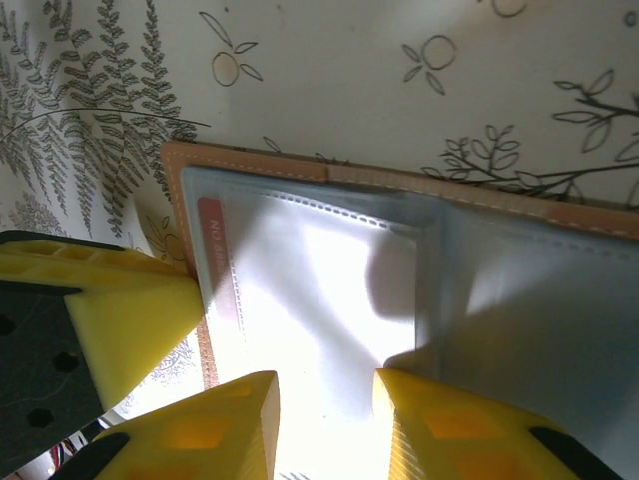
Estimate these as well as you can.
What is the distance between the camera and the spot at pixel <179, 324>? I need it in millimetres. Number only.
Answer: 124
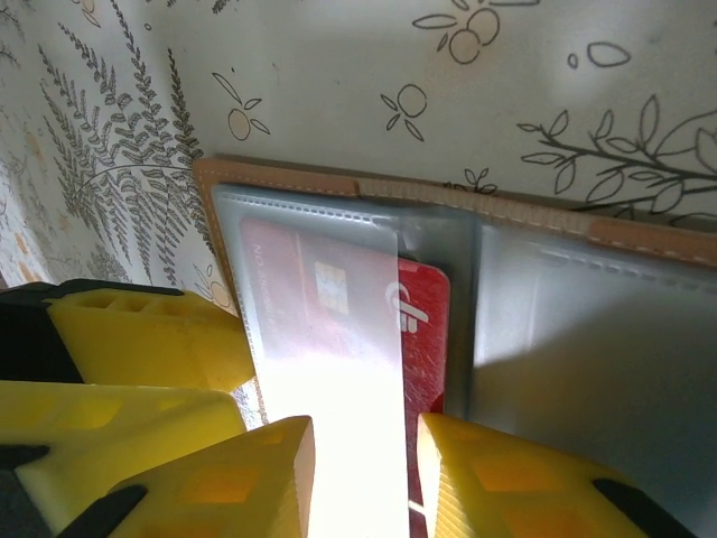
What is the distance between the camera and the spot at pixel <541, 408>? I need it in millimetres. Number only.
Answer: 77
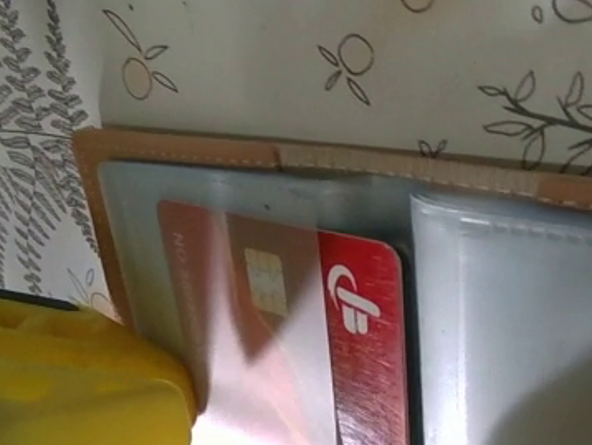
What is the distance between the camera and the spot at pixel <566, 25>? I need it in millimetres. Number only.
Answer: 73
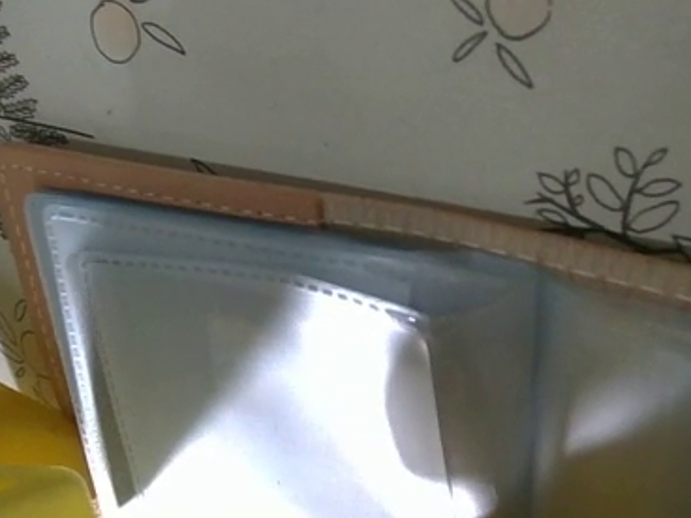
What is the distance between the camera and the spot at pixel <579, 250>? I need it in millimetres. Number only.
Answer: 72
